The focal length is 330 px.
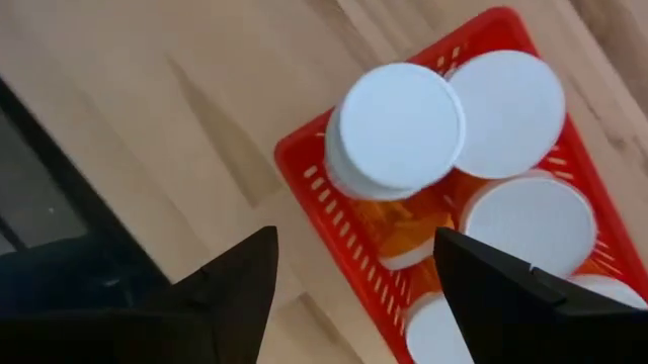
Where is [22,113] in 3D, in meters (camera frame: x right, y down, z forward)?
(-0.239, -0.055, 0.255)

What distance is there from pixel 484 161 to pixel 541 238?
0.123ft

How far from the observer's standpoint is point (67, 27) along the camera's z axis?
22.6cm

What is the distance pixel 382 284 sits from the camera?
0.514 feet

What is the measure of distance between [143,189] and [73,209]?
0.074 metres

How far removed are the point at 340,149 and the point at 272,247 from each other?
0.114 feet

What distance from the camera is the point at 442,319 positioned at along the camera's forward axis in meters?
0.142

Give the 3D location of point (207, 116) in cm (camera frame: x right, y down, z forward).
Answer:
(-8.1, -4.4, 21.9)

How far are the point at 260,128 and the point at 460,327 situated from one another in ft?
0.538

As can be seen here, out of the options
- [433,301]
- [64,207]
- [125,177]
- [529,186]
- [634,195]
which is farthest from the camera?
[64,207]

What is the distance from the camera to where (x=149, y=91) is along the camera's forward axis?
0.224 metres

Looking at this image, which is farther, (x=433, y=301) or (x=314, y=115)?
(x=314, y=115)

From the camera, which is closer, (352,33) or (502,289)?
(502,289)

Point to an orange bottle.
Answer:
[406, 232]

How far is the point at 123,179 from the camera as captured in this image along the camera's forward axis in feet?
0.811

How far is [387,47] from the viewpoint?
18.3cm

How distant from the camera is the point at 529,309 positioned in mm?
63

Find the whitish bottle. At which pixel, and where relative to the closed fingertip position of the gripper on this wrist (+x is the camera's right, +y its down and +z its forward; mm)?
(394,127), offset (8, -34, -18)

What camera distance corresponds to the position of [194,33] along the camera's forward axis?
8.12 inches
